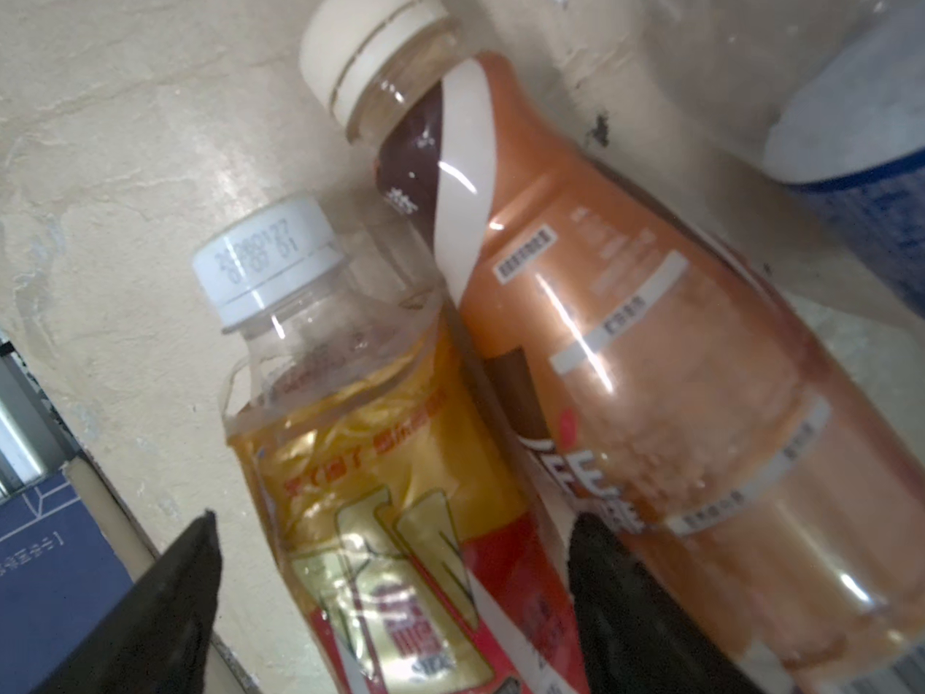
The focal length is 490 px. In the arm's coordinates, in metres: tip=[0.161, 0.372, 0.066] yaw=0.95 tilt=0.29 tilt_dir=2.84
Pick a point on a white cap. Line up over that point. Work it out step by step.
White cap: pixel (379, 7)
Spot straight below the gripper: (387, 560)
Error right in the image ≈ -0.003 m
Error up in the image ≈ 0.097 m
Image right, in the arm's axes = (cos(yaw), sin(yaw)) = (cos(0.95), sin(0.95)) = (0.582, 0.813)
Image up, in the arm's axes = (-sin(yaw), cos(yaw)) = (-0.813, 0.582)
Move = error right × image right + error up × image up = -0.003 × (0.582, 0.813) + 0.097 × (-0.813, 0.582) = (-0.081, 0.054) m
Goal = tip + move = (0.161, 0.372) + (-0.081, 0.054) = (0.080, 0.426) m
Distance to move = √((-0.081)² + 0.054²) = 0.097 m
Lined up already (within 0.02 m)? 0.097 ≥ 0.02, so no
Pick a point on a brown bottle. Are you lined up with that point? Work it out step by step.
Brown bottle: pixel (675, 397)
Spot straight below the gripper: (387, 560)
Error right in the image ≈ 0.047 m
Error up in the image ≈ 0.035 m
Image right, in the arm's axes = (cos(yaw), sin(yaw)) = (cos(0.95), sin(0.95)) = (0.582, 0.813)
Image up, in the arm's axes = (-sin(yaw), cos(yaw)) = (-0.813, 0.582)
Move = error right × image right + error up × image up = 0.047 × (0.582, 0.813) + 0.035 × (-0.813, 0.582) = (-0.001, 0.059) m
Goal = tip + move = (0.161, 0.372) + (-0.001, 0.059) = (0.160, 0.431) m
Distance to move = √((-0.001)² + 0.059²) = 0.059 m
Lined up (within 0.02 m)? 0.059 ≥ 0.02, so no
